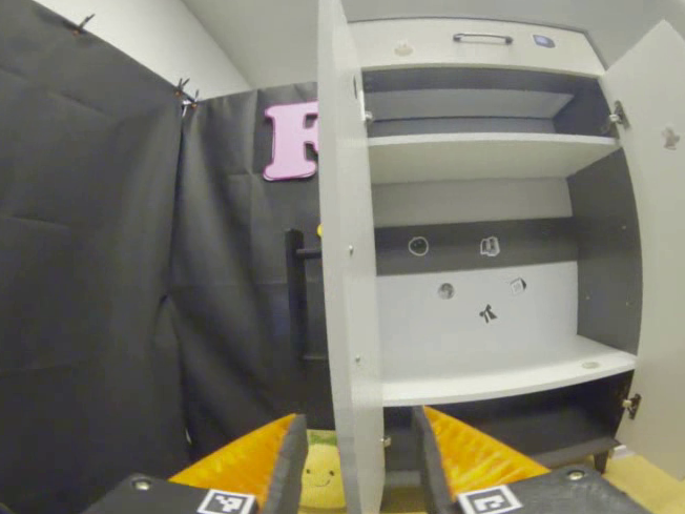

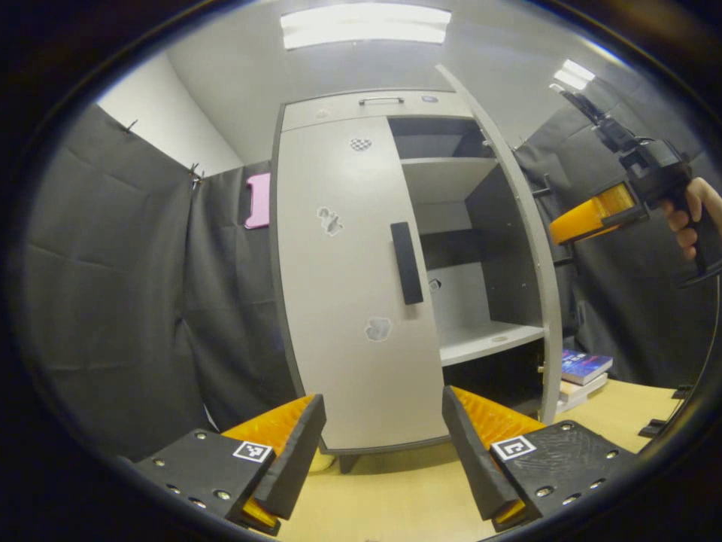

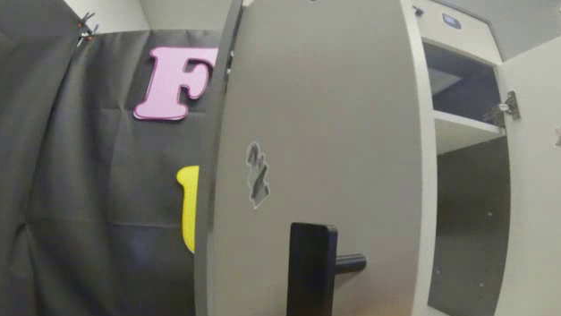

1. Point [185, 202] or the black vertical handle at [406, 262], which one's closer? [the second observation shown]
The black vertical handle at [406, 262].
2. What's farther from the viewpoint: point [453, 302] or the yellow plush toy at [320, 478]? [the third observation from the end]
Point [453, 302].
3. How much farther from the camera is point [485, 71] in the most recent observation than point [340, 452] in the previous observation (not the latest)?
7.4 centimeters.
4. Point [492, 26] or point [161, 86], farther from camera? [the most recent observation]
Point [161, 86].
